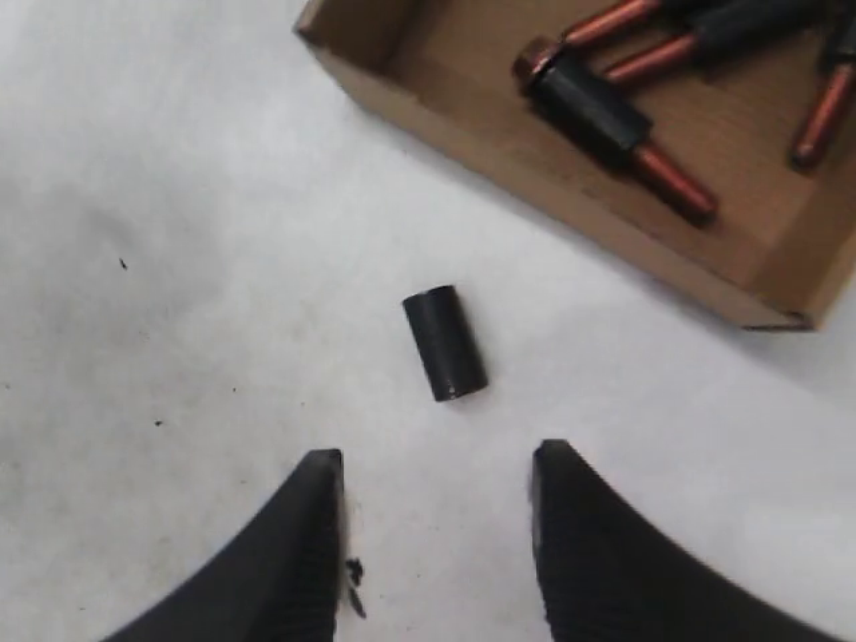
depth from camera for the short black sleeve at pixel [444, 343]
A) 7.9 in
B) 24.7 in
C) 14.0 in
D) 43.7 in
A)
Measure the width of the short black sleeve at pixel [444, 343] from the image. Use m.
0.017 m
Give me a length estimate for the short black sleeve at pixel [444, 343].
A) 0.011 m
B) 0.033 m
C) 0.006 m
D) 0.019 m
B)
